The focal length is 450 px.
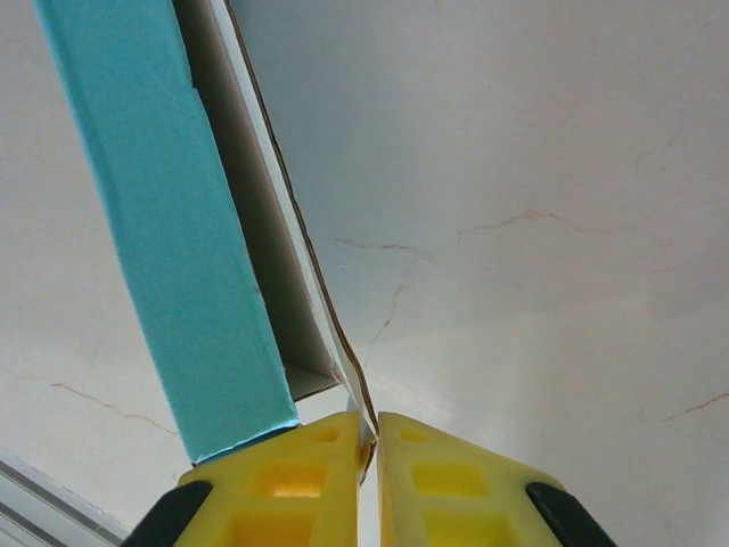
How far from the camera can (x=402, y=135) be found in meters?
0.186

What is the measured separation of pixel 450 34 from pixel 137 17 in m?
0.123

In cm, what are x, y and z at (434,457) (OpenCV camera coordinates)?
(1.2, 3.0, 7.2)

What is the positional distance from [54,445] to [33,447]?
0.052ft

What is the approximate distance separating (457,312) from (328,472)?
136mm

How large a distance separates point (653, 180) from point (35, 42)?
0.285m

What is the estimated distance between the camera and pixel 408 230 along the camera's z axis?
0.193m

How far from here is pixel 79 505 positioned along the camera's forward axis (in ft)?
0.879

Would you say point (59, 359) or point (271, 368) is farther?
point (59, 359)

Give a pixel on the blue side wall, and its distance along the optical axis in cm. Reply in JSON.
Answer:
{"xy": [172, 228], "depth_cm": 9.4}

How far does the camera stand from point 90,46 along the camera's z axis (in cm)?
8.9

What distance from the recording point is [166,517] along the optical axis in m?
0.056

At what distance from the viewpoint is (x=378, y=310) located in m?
0.202

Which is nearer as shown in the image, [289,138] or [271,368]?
[271,368]

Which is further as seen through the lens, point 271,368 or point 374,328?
point 374,328

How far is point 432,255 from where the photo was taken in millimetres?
192

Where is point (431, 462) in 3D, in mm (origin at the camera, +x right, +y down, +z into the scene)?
(11, 30, 71)

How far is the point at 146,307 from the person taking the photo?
9.3 centimetres
